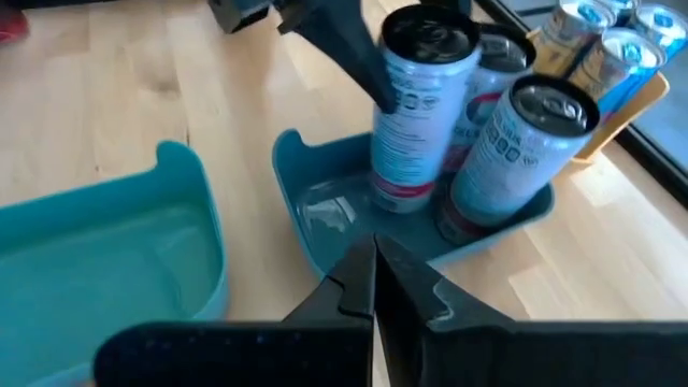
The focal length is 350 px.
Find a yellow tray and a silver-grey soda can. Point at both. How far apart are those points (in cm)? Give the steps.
Yellow tray: pixel (653, 91), depth ≈ 35.1 cm
Silver-grey soda can: pixel (541, 125), depth ≈ 20.0 cm
Difference across the image ≈ 21.0 cm
Depth difference = 35.1 - 20.0 = 15.1 cm
Distance = √(difference across the image² + depth difference²) = √(21.0² + 15.1²) = 25.9 cm
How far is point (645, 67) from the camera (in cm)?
28.1
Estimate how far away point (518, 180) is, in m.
0.230
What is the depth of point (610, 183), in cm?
38.9
